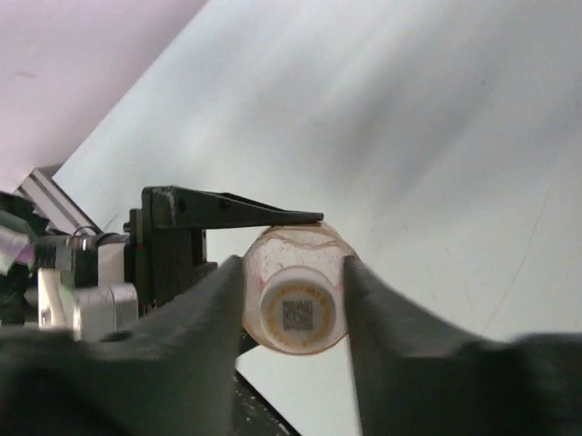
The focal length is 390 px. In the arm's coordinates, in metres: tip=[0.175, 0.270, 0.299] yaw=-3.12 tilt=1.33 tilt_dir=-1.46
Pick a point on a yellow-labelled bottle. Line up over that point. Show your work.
Yellow-labelled bottle: at (295, 324)
Where the gripper would land: (294, 266)
Error right in the picture ~ -0.002 m
Error up in the picture ~ -0.020 m
Picture right, in the arm's axes = (cos(yaw), sin(yaw)) = (cos(-3.12), sin(-3.12)) = (-1.000, -0.022)
Picture up, in the arm's axes = (-sin(yaw), cos(yaw)) = (0.022, -1.000)
Move = error right * picture right + error up * picture up = -0.002 * (-1.000, -0.022) + (-0.020) * (0.022, -1.000) = (0.002, 0.020) m
Goal = tip + move = (0.175, 0.270) + (0.002, 0.020) = (0.177, 0.290) m
Distance to move = sqrt(0.002**2 + 0.020**2) = 0.02010 m
Lined up before the move (within 0.02 m)? 0.02010 >= 0.02, so no
